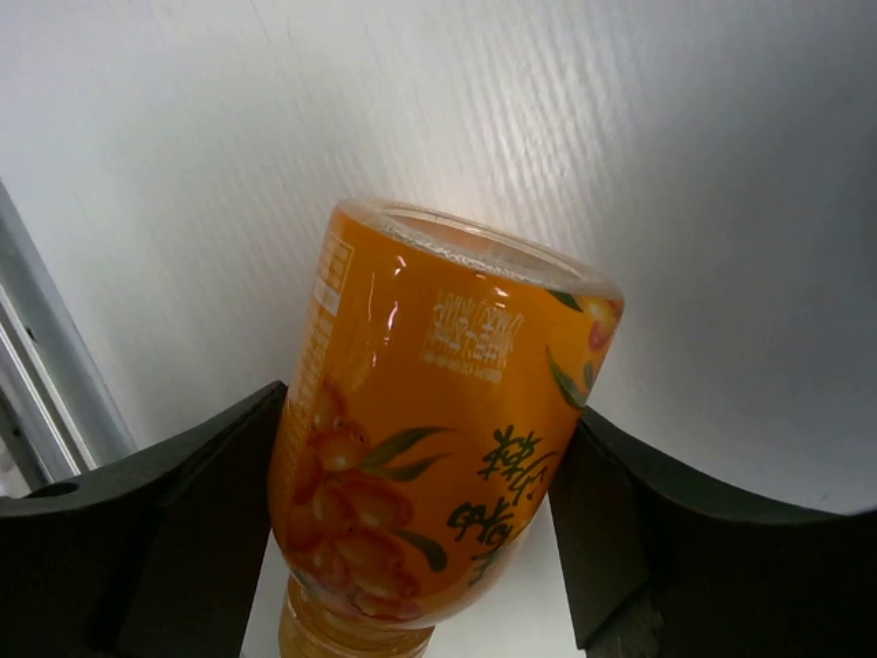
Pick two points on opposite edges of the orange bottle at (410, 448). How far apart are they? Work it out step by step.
Physical size ≈ 5.7 cm
Edges: (282, 414), (550, 485)
Apparent size = √((550 − 282)² + (485 − 414)²) = 277 px
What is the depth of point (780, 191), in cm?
14.6
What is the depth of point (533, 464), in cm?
10.4
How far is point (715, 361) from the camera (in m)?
0.155
